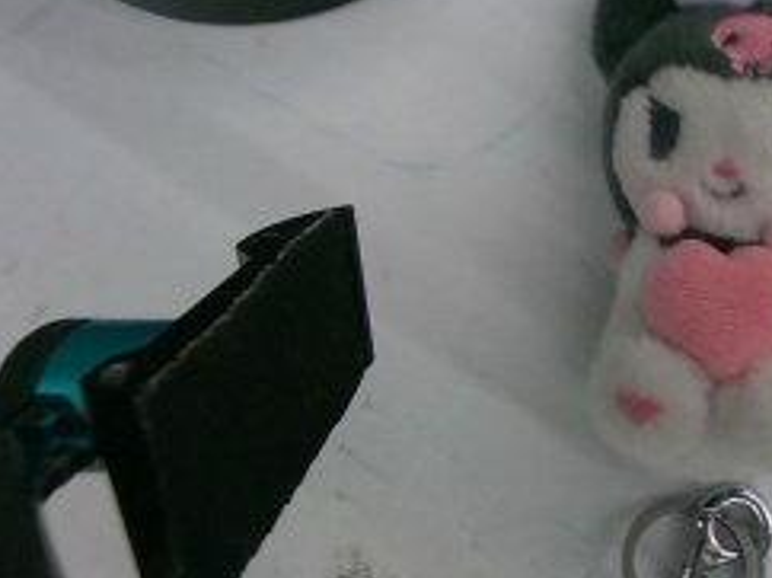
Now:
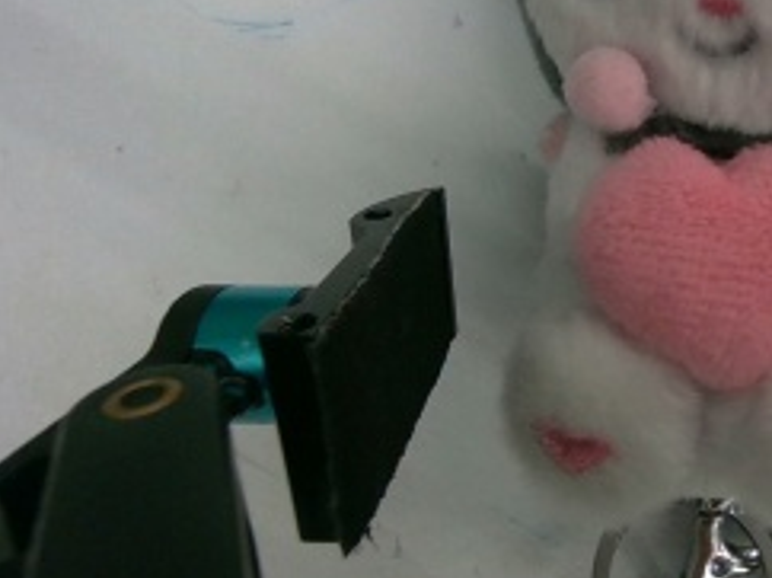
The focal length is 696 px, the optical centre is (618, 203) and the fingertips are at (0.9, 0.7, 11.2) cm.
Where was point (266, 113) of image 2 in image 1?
[412, 223]
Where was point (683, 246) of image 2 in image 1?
[705, 291]
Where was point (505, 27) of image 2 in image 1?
[579, 177]
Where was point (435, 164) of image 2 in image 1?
[523, 262]
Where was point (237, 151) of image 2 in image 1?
[390, 248]
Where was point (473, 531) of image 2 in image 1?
[533, 530]
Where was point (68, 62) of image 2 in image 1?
[281, 182]
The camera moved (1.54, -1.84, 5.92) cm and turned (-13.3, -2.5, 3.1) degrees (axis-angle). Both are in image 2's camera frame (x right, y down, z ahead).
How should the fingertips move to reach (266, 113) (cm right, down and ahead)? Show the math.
In image 1: (412, 223)
Lens distortion: small
Corrected for the turn = (412, 223) rotated by (13.3, 2.5, -3.1) degrees = (438, 71)
Parallax in x = 438 - 266 = 172 px
Pixels from centre = 438 - 618 = -180 px
Depth = (focal length * move right - pixels from centre * move ahead) / parallax = (696 * 1.54 - (-180) * 5.92) / 172 = (1071.84 - (-1065.6)) / 172 = 2137.44 / 172 = 12.4 cm
Right of the camera = (x - centre x) * depth / focal length = (266 - 618) * 12.4 / 696 = -6.3 cm
Down from the camera = (y - centre y) * depth / focal length = (113 - 203) * 12.4 / 696 = -1.6 cm
Offset = (right, down, depth) - fingertips = (-6.3, -1.6, 12.4) - (0.9, 0.7, 11.2) = (-7.2, -2.3, 1.2) cm
Would the fingertips close on that exact spot? no
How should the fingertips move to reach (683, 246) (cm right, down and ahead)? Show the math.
In image 1: (705, 291)
Lens distortion: small
Corrected for the turn = (705, 291) rotated by (13.3, 2.5, -3.1) degrees = (736, 123)
Parallax in y = 123 - 246 = -123 px
Pixels from centre = 123 - 203 = -80 px
Depth = (focal length * move down - pixels from centre * move ahead) / parallax = (696 * (-1.84) - (-80) * 5.92) / (-123) = (-1280.64 - (-473.6)) / (-123) = -807.04 / (-123) = 6.6 cm
Right of the camera = (x - centre x) * depth / focal length = (683 - 618) * 6.6 / 696 = 0.6 cm
Down from the camera = (y - centre y) * depth / focal length = (246 - 203) * 6.6 / 696 = 0.4 cm
Offset = (right, down, depth) - fingertips = (0.6, 0.4, 6.6) - (0.9, 0.7, 11.2) = (-0.3, -0.3, -4.6) cm
Would the fingertips close on that exact spot? maybe
